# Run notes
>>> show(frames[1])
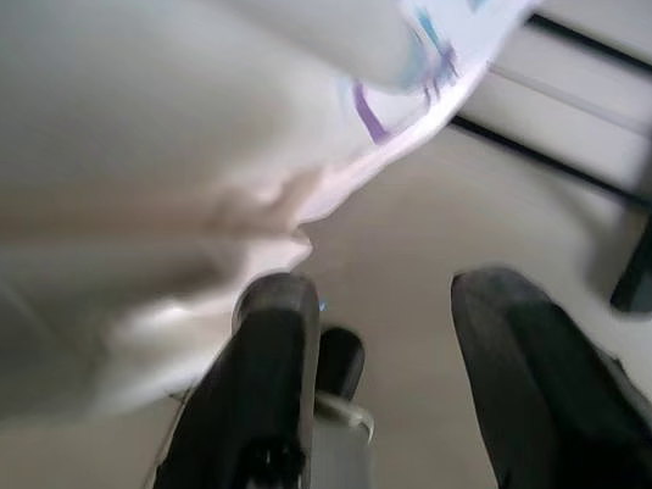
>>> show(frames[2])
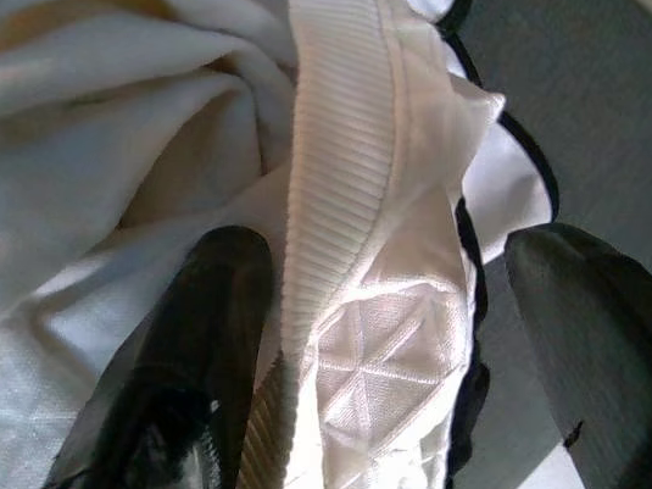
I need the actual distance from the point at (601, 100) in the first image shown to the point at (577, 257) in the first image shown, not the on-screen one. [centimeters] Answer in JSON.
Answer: {"result_cm": 19.5}
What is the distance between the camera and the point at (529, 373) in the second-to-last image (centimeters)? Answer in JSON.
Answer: {"result_cm": 6.7}
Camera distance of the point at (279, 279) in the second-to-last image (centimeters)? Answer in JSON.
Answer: {"result_cm": 8.5}
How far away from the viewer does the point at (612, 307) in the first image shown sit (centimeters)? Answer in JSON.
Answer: {"result_cm": 62.2}
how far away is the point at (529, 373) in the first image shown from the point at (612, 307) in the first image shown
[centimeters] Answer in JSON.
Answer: {"result_cm": 64.7}
